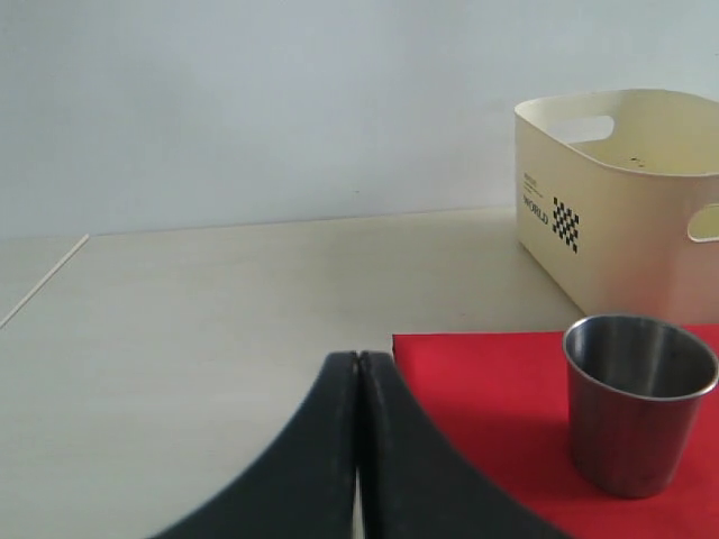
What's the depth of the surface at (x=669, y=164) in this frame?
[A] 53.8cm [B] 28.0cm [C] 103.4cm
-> A
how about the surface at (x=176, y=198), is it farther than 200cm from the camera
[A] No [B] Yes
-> A
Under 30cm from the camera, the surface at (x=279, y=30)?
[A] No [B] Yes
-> A
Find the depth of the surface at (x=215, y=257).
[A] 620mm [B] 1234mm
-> A
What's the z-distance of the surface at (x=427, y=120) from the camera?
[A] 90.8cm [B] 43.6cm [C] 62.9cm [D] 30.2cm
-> C
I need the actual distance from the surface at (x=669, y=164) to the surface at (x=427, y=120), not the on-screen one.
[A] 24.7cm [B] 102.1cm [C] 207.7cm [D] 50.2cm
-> A
